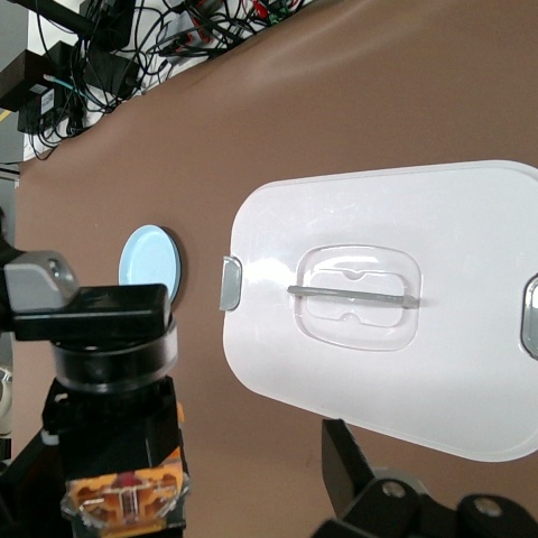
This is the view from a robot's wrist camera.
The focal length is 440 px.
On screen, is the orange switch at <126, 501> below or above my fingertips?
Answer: below
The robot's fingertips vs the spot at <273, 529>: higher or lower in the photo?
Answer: higher
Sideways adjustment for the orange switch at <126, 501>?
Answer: left by 1.0 inches
